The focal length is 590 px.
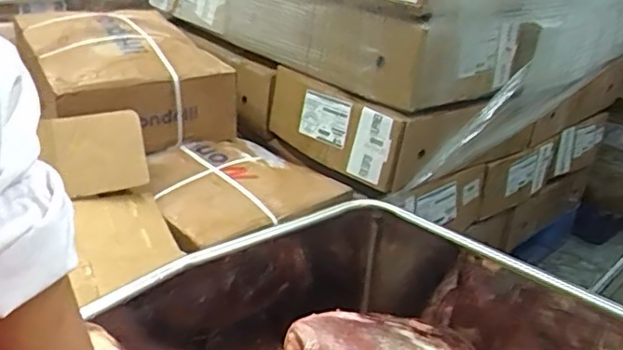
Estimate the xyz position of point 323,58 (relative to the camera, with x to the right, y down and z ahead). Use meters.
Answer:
(0.028, -0.267, 1.352)

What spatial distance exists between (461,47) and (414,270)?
46.9 cm

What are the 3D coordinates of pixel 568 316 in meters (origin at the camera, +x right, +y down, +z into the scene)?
(0.379, 0.208, 0.871)

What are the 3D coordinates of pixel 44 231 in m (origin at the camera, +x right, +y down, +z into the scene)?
(-0.142, 0.030, 0.314)

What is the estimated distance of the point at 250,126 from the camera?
5.126 ft

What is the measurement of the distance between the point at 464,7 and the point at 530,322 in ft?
2.047

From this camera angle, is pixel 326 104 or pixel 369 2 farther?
pixel 326 104

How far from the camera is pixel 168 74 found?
125.4 centimetres

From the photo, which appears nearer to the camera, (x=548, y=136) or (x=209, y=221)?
(x=209, y=221)

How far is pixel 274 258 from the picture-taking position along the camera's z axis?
3.711 ft

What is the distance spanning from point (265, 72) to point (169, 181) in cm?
42.2

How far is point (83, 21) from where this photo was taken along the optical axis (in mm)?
1531

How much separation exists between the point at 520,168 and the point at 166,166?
0.996m

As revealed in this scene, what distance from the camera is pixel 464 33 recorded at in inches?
47.65

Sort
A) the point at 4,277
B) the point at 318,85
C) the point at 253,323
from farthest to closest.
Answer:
the point at 318,85
the point at 253,323
the point at 4,277

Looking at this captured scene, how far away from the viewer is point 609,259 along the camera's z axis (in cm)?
217.4

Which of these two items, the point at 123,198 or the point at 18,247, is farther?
the point at 123,198

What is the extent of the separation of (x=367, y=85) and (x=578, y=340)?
0.651m

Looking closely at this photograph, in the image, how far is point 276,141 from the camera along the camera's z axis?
59.49 inches

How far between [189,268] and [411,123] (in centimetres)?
62.9

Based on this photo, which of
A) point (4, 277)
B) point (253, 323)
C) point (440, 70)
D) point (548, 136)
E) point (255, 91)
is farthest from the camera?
point (548, 136)

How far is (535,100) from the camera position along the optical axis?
1540 millimetres

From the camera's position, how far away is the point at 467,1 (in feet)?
3.858
